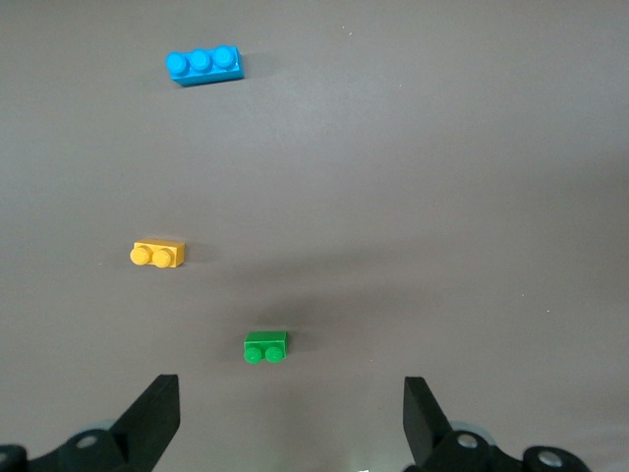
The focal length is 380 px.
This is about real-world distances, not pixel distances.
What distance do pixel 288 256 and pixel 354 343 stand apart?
0.596ft

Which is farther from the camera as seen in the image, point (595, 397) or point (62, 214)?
point (595, 397)

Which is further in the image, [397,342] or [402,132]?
[397,342]

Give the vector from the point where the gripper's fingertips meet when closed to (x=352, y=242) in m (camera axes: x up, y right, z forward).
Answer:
(0.059, 0.064, 0.430)

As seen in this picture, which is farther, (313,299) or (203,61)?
(313,299)

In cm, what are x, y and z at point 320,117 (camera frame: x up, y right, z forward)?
(18.1, 0.5, 56.1)

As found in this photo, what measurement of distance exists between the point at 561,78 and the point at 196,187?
22.22 inches

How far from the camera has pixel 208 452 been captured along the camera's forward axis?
0.661 m

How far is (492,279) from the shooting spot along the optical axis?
60.8 cm

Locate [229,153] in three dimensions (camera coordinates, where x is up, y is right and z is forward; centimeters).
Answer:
(12.9, -13.2, 56.9)

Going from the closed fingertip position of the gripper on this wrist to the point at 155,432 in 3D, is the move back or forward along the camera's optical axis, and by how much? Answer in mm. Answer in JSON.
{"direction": "back", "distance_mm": 35}

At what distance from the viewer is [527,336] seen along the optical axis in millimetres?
626

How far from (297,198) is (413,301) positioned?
248 mm

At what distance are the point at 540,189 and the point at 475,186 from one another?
0.333ft

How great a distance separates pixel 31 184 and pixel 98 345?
0.273m

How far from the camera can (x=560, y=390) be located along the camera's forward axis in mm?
644

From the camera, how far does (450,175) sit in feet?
1.894

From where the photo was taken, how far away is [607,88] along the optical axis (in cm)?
55.5

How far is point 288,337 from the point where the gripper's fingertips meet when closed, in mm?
470

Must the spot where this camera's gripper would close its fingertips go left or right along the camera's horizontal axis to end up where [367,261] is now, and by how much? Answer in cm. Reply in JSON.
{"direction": "right", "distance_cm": 8.8}

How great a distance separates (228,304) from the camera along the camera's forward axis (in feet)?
2.009

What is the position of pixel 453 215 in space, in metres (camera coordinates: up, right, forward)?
(0.038, 0.210, 0.588)

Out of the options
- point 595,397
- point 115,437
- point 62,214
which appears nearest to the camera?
point 115,437

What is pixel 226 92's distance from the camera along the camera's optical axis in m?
0.554

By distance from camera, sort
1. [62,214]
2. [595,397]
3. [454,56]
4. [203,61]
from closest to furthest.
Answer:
[203,61], [454,56], [62,214], [595,397]

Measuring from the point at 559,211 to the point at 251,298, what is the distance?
50.3 cm

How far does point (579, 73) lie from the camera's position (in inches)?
21.69
